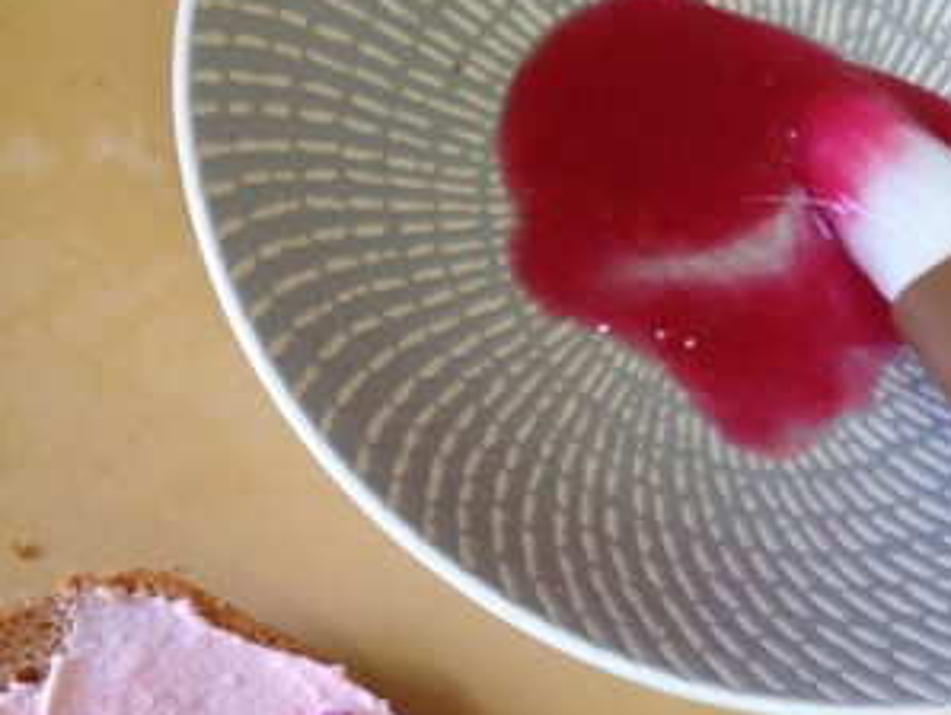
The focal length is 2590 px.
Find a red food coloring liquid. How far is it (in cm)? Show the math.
Location: (703, 205)
Edge pixels: (563, 27), (856, 403)
Span in pixels = sqrt((856 - 563)^2 + (403 - 27)^2) = 477 px
Actual span: about 8.8 cm
Depth = focal length * actual span / span in pixels = 2590 * 8.8 / 477 = 47.8 cm
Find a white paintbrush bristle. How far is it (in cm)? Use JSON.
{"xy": [917, 209], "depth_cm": 45.4}
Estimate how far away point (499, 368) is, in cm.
45.9
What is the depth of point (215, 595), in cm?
48.5
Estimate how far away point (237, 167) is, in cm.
43.6
